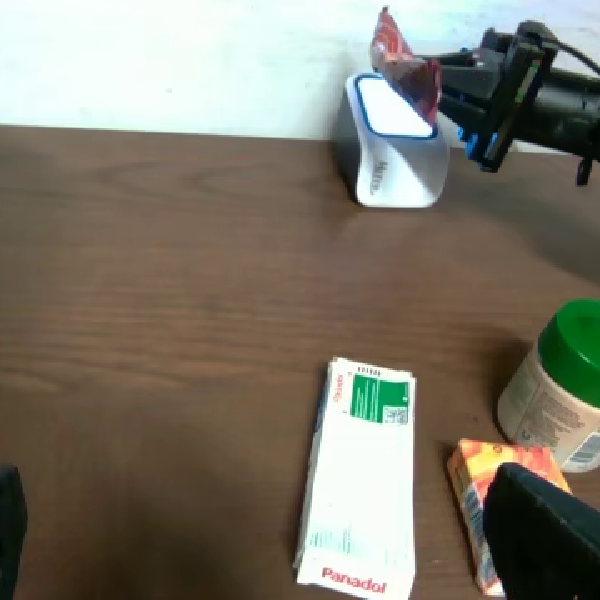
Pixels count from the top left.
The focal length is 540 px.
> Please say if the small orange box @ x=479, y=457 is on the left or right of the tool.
right
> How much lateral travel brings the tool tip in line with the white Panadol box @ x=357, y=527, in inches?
1.9 right
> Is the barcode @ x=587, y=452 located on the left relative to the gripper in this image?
No
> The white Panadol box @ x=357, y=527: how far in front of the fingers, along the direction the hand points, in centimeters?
11.3
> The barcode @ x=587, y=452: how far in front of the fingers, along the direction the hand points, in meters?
0.159
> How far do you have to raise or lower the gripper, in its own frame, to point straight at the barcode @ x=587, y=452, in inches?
5.2 down
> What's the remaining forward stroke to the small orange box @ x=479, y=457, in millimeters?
150
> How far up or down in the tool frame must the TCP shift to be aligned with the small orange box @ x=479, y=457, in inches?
5.1 down
